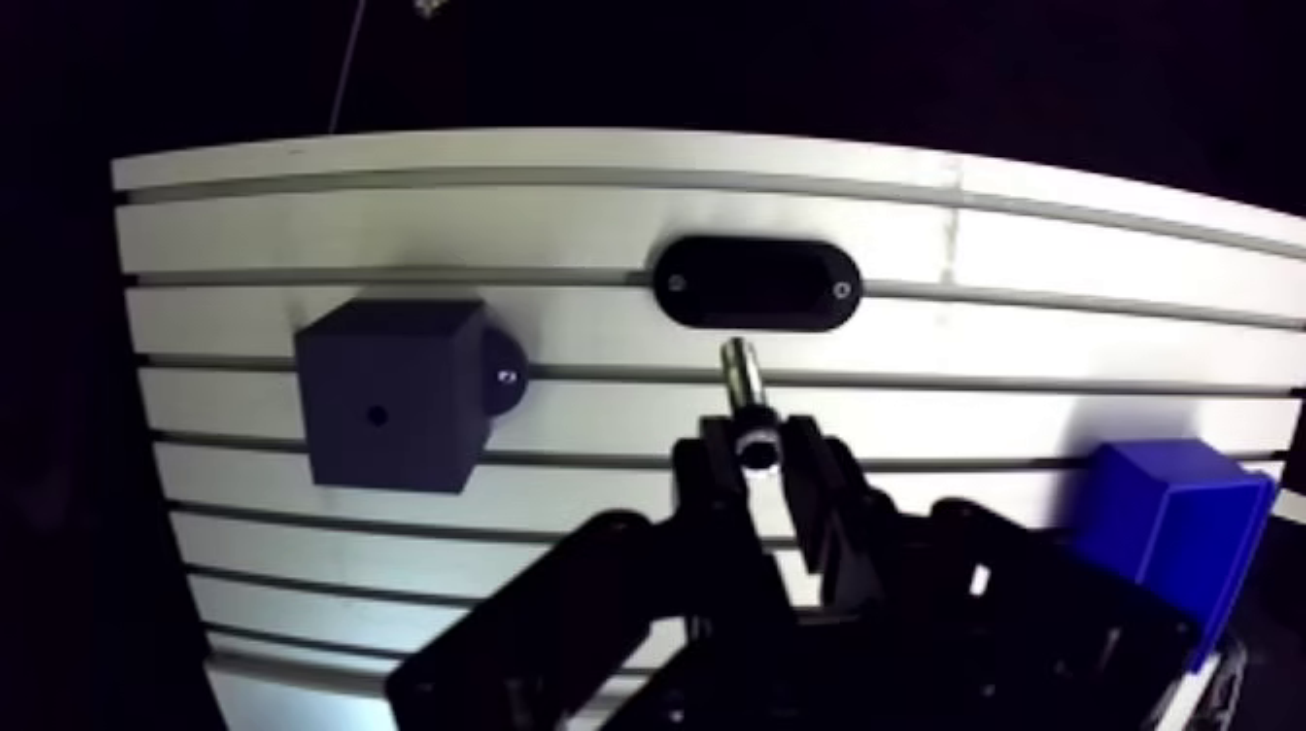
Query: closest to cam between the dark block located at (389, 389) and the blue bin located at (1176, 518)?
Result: dark block
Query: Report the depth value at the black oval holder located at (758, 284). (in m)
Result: 0.352
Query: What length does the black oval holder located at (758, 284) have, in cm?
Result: 10.4
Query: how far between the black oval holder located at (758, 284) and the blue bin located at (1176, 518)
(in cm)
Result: 34.5
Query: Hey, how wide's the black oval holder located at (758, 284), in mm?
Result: 44
